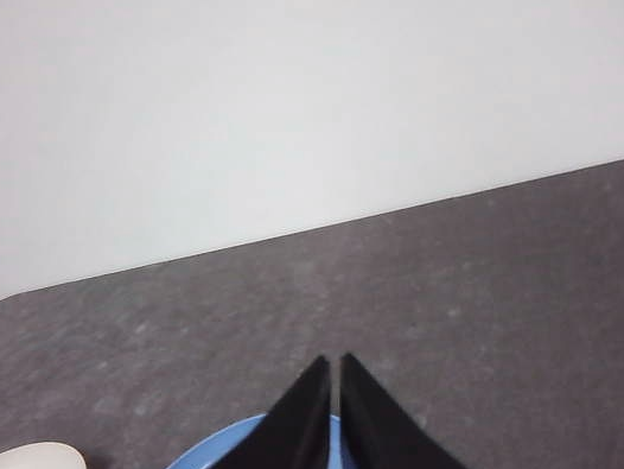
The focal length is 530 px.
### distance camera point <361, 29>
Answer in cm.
about 68.1 cm

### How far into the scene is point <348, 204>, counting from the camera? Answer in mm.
about 805 mm

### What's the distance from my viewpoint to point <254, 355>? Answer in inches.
about 22.4 in

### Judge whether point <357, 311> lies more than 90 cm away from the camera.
no

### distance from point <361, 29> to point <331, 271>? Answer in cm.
about 30.9 cm

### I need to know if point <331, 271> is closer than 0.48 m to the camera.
no

